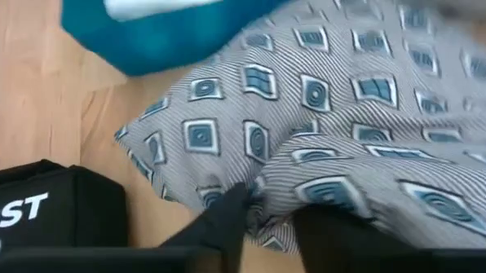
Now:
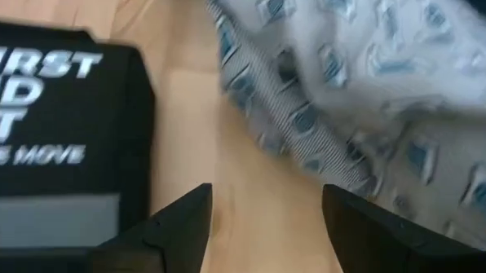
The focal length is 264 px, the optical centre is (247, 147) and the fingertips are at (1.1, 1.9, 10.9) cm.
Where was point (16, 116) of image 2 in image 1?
out of view
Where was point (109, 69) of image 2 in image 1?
[55, 200]
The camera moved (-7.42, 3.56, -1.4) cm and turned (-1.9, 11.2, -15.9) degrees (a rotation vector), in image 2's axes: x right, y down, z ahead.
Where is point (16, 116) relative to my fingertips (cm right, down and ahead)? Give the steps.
In image 1: out of view, so can't triangulate
Depth by eye ≈ 13.1 cm
Right of the camera = (x − centre x) × depth ÷ focal length = (16 − 247) × 13.1 ÷ 264 = -11.5 cm
Down from the camera = (y − centre y) × depth ÷ focal length = (116 − 147) × 13.1 ÷ 264 = -1.5 cm
From the fingertips = (right, down, depth) − fingertips = (-11.5, -1.5, 13.1) − (1.1, 1.9, 10.9) = (-12.6, -3.4, 2.2) cm
Is that point where the fingertips would close? no
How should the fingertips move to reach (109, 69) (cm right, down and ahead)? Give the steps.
In image 1: (55, 200)
Lens distortion: small
With the camera's turn undone = (55, 200) rotated by (1.9, -11.2, 15.9) degrees = (-45, 127)
Shift in x = -45 − 109 = -154 px
Pixels from centre = -45 − 247 = -292 px
Depth = (focal length × move right − pixels from centre × move ahead) ÷ shift = (264 × (-7.42) − (-292) × (-1.4)) ÷ (-154) = (-1958.88 − 408.8) ÷ (-154) = -2367.68 ÷ (-154) = 15.4 cm
Right of the camera = (x − centre x) × depth ÷ focal length = (109 − 247) × 15.4 ÷ 264 = -8.1 cm
Down from the camera = (y − centre y) × depth ÷ focal length = (69 − 147) × 15.4 ÷ 264 = -4.5 cm
From the fingertips = (right, down, depth) − fingertips = (-8.1, -4.5, 15.4) − (1.1, 1.9, 10.9) = (-9.2, -6.4, 4.5) cm
Is that point where the fingertips would close? no
